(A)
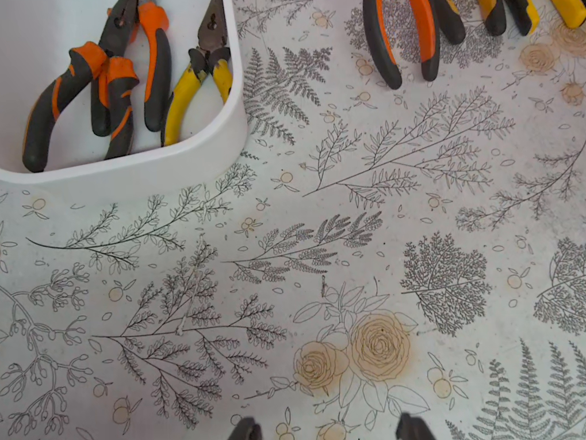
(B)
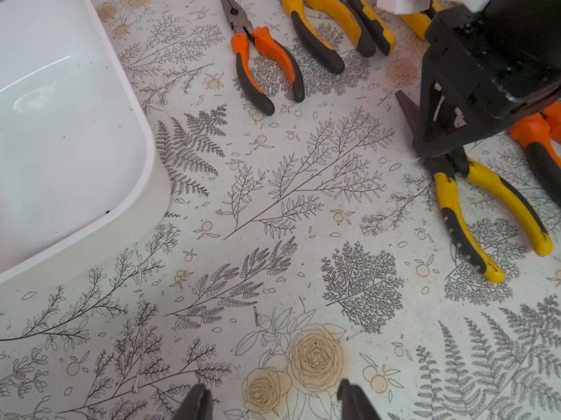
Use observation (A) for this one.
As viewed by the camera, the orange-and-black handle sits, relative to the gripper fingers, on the left.
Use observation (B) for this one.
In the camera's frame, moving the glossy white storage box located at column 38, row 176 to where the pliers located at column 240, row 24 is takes 17.1 cm right, 13.9 cm up and 3.2 cm forward.
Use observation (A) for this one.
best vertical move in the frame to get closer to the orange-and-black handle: up
